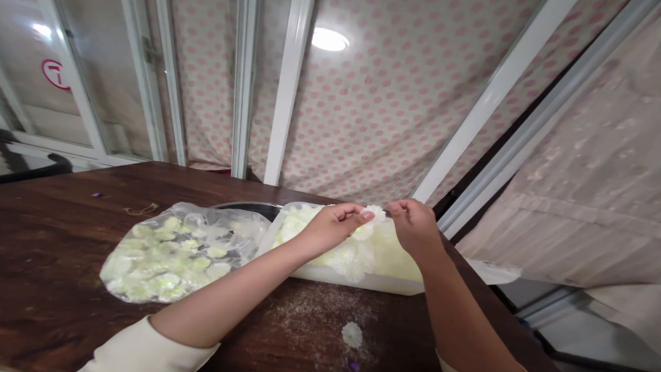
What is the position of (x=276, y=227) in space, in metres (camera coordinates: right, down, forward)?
(-0.114, 0.117, 0.393)

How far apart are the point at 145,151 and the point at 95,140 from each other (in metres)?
0.159

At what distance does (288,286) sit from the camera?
1.072 feet

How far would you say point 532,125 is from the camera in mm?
653

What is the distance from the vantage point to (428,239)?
0.254m

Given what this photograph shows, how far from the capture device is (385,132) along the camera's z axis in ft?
2.432

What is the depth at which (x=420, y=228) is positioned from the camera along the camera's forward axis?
0.261 m

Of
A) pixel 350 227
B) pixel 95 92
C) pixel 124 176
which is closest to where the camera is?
pixel 350 227

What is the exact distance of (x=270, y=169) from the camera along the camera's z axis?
78.3 centimetres

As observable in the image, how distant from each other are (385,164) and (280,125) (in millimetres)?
443

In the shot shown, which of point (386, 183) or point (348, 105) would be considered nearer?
point (348, 105)

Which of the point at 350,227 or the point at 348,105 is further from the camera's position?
the point at 348,105

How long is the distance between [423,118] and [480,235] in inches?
23.87

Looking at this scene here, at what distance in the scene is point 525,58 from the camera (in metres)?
0.589

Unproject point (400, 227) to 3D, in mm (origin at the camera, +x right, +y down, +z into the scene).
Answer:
(98, 78, 272)

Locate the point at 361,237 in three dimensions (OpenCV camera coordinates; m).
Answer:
(0.040, 0.089, 0.249)

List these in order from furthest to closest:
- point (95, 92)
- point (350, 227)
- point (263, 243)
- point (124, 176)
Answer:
point (95, 92) → point (124, 176) → point (263, 243) → point (350, 227)

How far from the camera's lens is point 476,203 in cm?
74.5

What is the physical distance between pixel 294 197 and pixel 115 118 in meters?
0.892

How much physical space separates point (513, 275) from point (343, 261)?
27.63 inches

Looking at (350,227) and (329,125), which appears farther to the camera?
(329,125)

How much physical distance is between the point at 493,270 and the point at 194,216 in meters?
0.897

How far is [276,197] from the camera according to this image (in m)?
0.808
